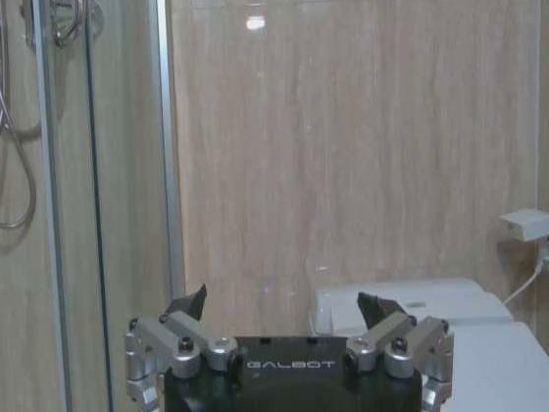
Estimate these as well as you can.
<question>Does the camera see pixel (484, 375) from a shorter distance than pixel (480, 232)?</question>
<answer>yes</answer>
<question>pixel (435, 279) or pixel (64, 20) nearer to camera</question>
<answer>pixel (64, 20)</answer>
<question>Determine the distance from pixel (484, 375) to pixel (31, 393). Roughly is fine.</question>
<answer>approximately 49 inches</answer>
